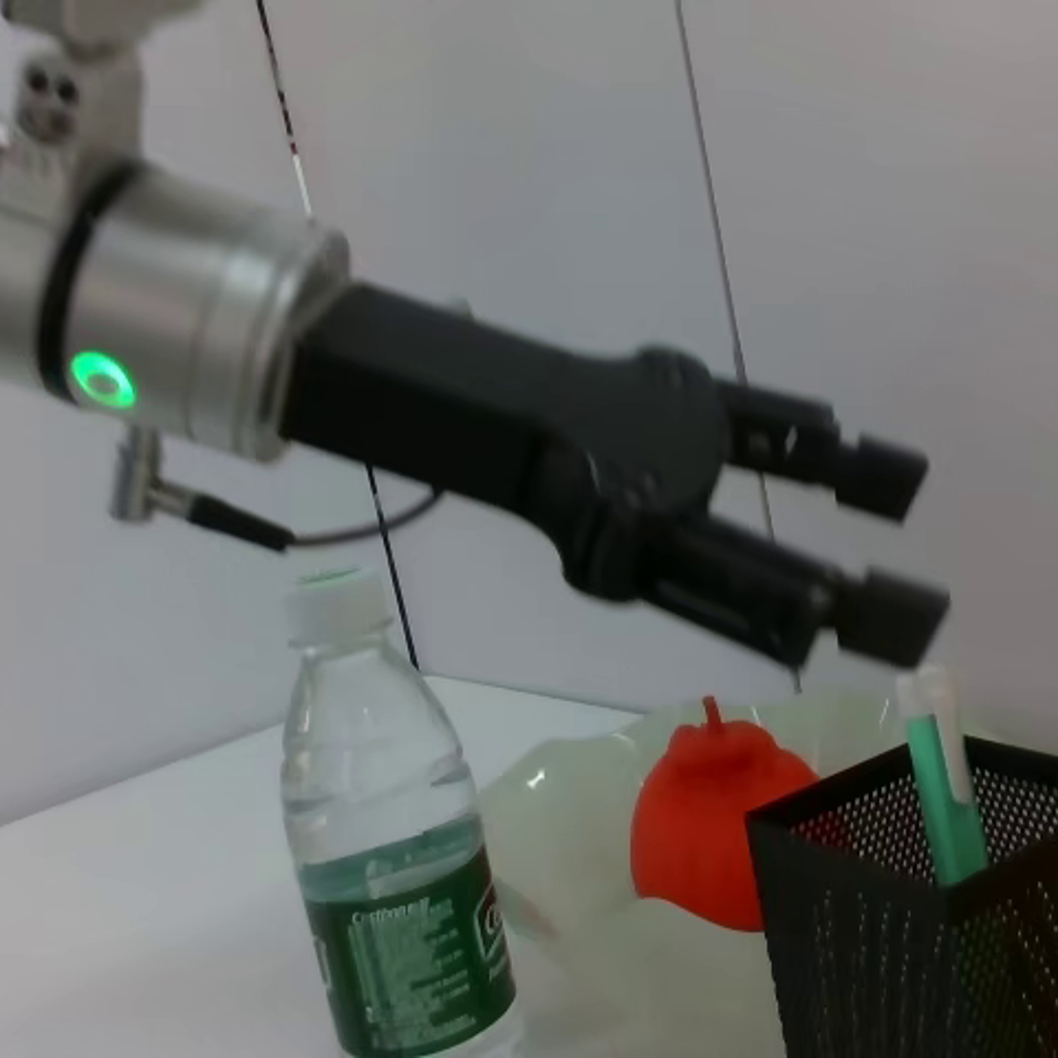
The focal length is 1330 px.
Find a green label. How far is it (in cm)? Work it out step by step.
Position in the image: (415, 964)
Edges: (327, 985), (504, 939)
Size in the image = √((504 − 327)² + (985 − 939)²) = 183 px
True size ≈ 5.6 cm
Distance = focal length × true size ÷ size in the image = 1330 × 5.6 ÷ 183 = 40.7 cm
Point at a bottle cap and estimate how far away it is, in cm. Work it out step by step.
Position in the image: (336, 607)
Edges: (286, 617), (386, 597)
Size in the image = √((386 − 286)² + (617 − 597)²) = 102 px
True size ≈ 3.0 cm
Distance = focal length × true size ÷ size in the image = 1330 × 3.0 ÷ 102 = 39.1 cm
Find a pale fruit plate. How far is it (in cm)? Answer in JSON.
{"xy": [684, 979], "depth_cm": 44.4}
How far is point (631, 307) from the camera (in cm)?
70.7
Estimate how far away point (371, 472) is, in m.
0.977
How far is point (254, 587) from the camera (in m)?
0.939
